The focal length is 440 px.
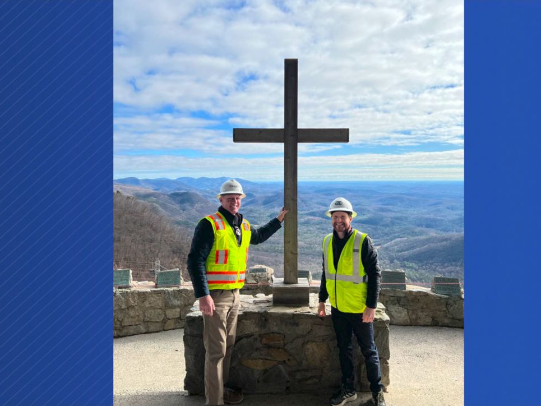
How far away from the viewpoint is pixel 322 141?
5.07 m

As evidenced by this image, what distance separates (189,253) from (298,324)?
145cm

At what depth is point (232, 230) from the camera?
4.49 metres

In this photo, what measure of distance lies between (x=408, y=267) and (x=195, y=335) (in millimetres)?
32950

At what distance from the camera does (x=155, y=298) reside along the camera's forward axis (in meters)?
8.84

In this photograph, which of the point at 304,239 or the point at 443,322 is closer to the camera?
the point at 443,322

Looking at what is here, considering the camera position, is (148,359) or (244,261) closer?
(244,261)

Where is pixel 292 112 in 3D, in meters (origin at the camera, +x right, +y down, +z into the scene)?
(0.25, -1.02, 4.98)

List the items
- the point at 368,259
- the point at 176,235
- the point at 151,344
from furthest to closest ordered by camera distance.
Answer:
the point at 176,235 → the point at 151,344 → the point at 368,259

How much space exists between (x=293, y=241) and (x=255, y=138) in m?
1.24

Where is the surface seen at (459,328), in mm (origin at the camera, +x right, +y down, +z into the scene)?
(3782, 2520, 8784)

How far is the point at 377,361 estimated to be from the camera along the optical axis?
14.3 feet

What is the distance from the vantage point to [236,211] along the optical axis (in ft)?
15.1

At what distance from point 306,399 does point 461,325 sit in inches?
209

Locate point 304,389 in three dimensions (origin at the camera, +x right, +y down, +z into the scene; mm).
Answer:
(377, 2053, 4875)

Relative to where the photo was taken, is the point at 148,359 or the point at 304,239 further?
the point at 304,239

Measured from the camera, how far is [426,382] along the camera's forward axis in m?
5.98

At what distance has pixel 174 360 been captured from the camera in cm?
727

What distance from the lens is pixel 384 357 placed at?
4853mm

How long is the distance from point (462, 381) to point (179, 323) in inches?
214

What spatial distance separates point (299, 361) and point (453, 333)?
4902 mm

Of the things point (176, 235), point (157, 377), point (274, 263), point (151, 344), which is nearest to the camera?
point (157, 377)

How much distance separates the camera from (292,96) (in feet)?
16.3
